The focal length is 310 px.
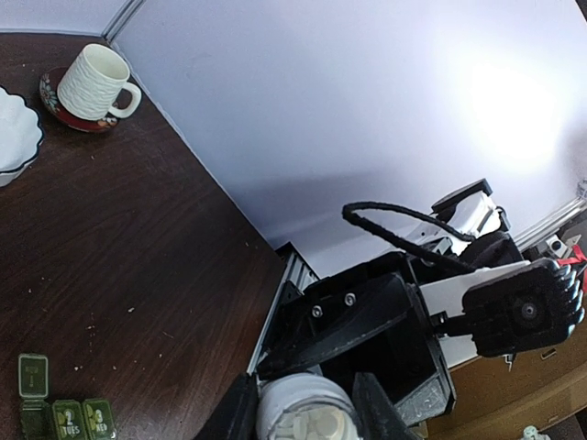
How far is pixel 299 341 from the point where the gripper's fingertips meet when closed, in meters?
0.030

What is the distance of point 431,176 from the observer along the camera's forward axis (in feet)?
2.060

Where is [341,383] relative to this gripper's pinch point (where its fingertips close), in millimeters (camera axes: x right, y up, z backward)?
(22, -35, -68)

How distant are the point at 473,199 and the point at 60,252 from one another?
0.541 meters

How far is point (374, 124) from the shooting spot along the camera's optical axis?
1.980 ft

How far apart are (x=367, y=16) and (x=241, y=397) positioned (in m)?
0.660

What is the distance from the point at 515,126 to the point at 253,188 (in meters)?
0.616

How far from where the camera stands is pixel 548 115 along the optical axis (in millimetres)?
512

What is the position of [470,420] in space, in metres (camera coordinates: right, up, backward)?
(1.432, -1.625, -2.020)

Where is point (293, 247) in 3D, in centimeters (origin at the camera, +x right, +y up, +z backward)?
(-1.9, -4.3, -74.9)

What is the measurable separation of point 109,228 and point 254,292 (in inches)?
10.94

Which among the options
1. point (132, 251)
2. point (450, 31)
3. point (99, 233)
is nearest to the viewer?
point (99, 233)

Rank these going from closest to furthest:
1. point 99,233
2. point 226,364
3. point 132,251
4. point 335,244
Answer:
1. point 99,233
2. point 132,251
3. point 226,364
4. point 335,244

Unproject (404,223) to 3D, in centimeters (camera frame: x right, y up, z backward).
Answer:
(23.4, 1.4, -68.3)

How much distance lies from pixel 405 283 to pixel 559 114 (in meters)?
0.703

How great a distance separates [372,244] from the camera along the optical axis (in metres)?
0.718

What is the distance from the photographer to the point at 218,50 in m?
0.581

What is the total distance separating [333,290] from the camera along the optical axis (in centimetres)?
18.1

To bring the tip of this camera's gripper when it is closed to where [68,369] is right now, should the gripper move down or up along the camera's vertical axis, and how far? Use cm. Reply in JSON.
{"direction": "down", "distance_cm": 8.2}

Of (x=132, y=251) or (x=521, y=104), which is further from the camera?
(x=521, y=104)

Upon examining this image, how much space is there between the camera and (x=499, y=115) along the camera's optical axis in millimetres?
544

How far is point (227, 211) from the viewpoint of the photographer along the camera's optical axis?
61.0cm

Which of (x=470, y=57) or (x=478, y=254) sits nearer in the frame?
(x=478, y=254)

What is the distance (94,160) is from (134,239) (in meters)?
0.137

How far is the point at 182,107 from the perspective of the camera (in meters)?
0.646

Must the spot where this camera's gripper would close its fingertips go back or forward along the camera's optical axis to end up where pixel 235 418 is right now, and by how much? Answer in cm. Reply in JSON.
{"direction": "back", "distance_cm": 2.7}

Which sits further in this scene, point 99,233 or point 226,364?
point 226,364
